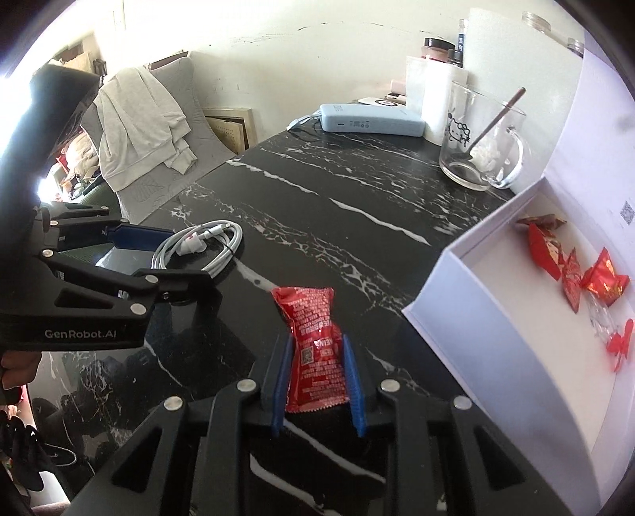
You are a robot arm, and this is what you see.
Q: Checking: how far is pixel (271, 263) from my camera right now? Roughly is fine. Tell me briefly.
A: Seen from the camera, pixel (271, 263) lies at a depth of 17 centimetres.
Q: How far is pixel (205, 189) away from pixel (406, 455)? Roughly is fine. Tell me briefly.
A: The direct distance between pixel (205, 189) and pixel (406, 455) works out to 26 centimetres.
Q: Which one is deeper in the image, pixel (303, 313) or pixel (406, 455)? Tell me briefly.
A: Comparing how far pixel (406, 455) and pixel (303, 313) are from the camera, the farther is pixel (303, 313).
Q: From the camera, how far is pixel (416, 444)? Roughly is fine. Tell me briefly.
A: The estimated depth of pixel (416, 444) from the camera is 5 centimetres.
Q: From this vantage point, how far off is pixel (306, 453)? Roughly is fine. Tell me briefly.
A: Pixel (306, 453) has a depth from the camera of 10 centimetres.
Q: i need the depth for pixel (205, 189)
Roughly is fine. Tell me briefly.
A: Seen from the camera, pixel (205, 189) lies at a depth of 23 centimetres.
